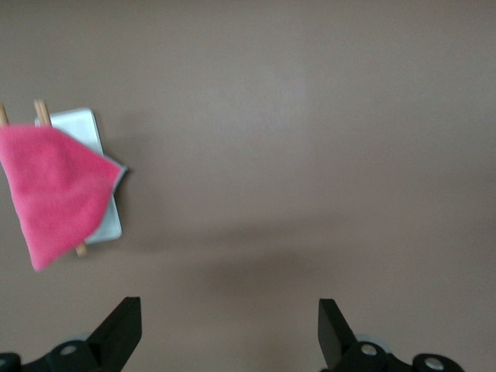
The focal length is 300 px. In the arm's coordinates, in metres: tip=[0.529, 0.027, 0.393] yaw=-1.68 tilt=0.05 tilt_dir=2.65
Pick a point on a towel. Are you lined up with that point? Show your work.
Towel: at (54, 194)
Going straight down, the gripper lands at: (248, 194)
Offset right in the image: about -0.297 m
Offset up in the image: about 0.020 m
Image right, in the arm's axes = (cos(yaw), sin(yaw)) = (cos(-1.68), sin(-1.68)) = (-0.109, -0.994)
Image up, in the arm's axes = (-sin(yaw), cos(yaw)) = (0.994, -0.109)
Move = offset right * image right + offset up * image up = -0.297 * (-0.109, -0.994) + 0.020 * (0.994, -0.109) = (0.052, 0.293) m
New position = tip + move = (0.529, 0.027) + (0.052, 0.293) = (0.581, 0.320) m
Length of the move = sqrt(0.052^2 + 0.293^2) = 0.298 m
Lined up (within 0.02 m)? 0.298 >= 0.02, so no
